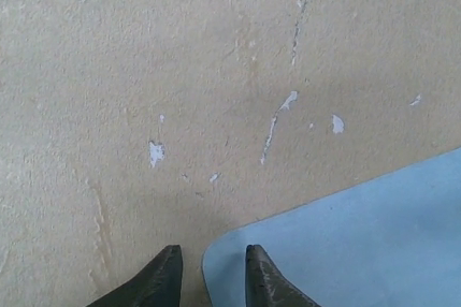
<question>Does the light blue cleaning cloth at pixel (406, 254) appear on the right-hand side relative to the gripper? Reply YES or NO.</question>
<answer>YES</answer>
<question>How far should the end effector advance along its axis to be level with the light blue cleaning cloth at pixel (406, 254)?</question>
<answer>~1.4 cm</answer>
